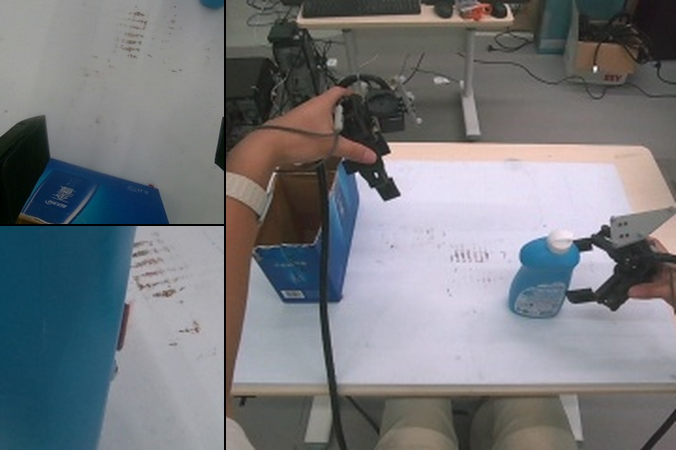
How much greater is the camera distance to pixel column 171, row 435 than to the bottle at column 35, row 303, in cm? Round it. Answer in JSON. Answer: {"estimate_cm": 13}
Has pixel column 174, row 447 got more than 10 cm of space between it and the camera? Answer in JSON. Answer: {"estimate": true}
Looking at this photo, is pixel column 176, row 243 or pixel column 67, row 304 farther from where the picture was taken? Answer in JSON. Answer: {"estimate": "pixel column 176, row 243"}
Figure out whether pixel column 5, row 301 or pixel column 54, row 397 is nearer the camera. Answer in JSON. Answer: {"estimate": "pixel column 5, row 301"}
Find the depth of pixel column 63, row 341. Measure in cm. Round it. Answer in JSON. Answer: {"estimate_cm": 8}
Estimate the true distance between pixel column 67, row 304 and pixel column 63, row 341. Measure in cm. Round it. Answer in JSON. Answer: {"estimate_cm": 1}
